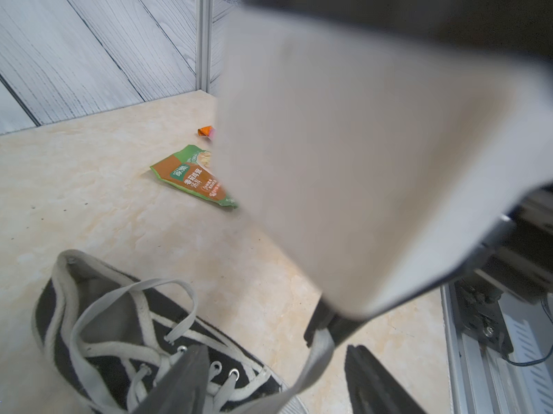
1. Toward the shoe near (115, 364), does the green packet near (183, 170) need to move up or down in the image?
Down.
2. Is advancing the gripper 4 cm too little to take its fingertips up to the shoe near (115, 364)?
No.
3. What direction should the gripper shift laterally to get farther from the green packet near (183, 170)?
Right.
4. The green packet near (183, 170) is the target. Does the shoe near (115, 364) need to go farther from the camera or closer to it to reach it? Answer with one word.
Farther.
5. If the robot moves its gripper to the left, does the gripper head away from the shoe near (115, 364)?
No.
